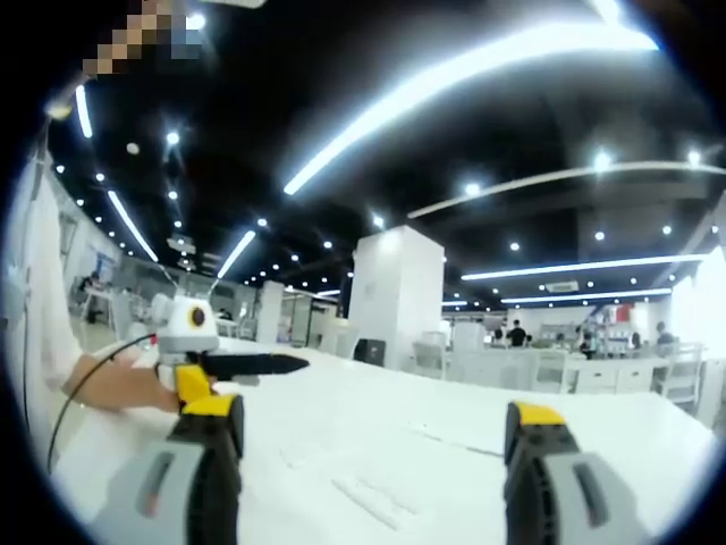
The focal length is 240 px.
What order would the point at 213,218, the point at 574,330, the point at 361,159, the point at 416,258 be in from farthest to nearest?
the point at 574,330, the point at 213,218, the point at 416,258, the point at 361,159

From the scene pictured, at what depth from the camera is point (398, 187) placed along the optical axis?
2.616m

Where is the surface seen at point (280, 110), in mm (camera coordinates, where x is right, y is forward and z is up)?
(-851, 1607, 1666)

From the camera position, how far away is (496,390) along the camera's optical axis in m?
0.817

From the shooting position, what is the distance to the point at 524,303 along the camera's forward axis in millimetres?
4817

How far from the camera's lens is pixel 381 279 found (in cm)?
287.9

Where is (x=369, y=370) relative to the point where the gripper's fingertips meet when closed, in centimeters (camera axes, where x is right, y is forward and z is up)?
(-3.1, 101.2, -33.7)

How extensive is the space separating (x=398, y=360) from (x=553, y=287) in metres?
3.919

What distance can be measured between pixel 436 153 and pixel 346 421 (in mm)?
2404

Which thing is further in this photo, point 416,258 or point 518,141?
point 416,258

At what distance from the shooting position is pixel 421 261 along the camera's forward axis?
2.946 metres

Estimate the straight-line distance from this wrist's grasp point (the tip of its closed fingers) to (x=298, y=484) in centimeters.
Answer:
19.1

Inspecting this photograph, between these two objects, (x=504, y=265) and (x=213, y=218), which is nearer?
(x=213, y=218)

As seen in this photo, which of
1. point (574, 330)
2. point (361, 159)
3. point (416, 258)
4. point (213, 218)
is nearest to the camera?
point (361, 159)

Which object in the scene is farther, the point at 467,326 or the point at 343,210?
the point at 343,210

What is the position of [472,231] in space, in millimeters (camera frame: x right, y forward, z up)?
(1452, 3207, 885)

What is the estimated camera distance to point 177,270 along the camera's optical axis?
4365 millimetres

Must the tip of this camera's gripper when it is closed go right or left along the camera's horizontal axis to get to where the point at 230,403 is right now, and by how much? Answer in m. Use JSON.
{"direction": "left", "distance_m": 0.076}

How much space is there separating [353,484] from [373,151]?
2521 mm

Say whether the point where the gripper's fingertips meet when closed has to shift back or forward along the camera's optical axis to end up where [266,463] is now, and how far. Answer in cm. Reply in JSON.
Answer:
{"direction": "forward", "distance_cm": 8.4}

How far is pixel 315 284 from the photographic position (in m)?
5.156

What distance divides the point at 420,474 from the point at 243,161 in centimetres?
306.9

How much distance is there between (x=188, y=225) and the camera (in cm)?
340.8

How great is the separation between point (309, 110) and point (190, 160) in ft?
5.797

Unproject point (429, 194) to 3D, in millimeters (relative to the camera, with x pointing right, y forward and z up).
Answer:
(673, 2645, 1161)

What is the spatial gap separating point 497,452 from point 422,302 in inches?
102.45

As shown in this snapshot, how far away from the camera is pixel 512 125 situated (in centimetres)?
149.7
